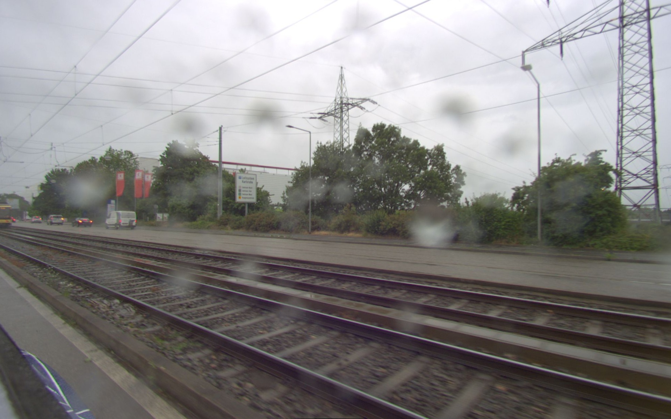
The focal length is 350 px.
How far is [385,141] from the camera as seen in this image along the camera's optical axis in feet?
111

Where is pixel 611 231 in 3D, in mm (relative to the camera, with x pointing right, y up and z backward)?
(13484, -1068, -16719)

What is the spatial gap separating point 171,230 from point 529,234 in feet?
136

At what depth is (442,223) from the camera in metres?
21.6

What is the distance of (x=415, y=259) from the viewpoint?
13143 millimetres

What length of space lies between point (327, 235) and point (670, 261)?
19.9 meters

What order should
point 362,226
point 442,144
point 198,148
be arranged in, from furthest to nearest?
point 198,148 → point 442,144 → point 362,226

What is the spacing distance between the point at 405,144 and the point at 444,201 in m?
6.51

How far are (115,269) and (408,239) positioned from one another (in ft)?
57.1

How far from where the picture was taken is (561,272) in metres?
9.87

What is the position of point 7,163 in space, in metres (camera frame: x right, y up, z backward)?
(-24.42, 3.33, -26.37)

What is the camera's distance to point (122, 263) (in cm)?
1215

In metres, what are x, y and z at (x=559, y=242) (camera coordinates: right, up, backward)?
(11.50, -1.68, -17.50)

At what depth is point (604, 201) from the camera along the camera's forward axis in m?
17.2

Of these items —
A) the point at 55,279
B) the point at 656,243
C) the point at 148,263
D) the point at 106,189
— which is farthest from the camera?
the point at 106,189

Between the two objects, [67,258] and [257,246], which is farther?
[257,246]

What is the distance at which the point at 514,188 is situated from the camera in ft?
63.4

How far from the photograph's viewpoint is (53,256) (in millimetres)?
14973

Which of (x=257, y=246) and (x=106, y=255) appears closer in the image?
(x=106, y=255)

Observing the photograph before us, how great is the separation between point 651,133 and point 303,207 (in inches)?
1235

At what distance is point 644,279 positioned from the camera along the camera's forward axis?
28.8 ft

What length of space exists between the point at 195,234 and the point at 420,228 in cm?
2369
